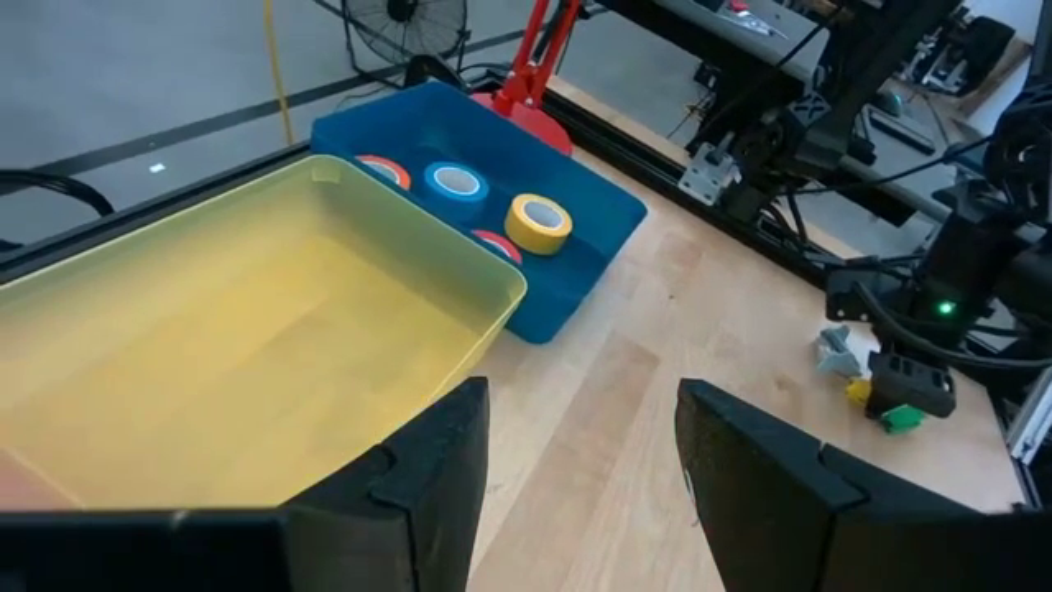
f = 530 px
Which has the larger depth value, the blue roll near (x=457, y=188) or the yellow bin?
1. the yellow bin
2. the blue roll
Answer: 2. the blue roll
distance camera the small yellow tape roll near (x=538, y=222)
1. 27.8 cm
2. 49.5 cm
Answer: 2. 49.5 cm
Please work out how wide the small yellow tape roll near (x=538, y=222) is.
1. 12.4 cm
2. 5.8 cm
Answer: 2. 5.8 cm
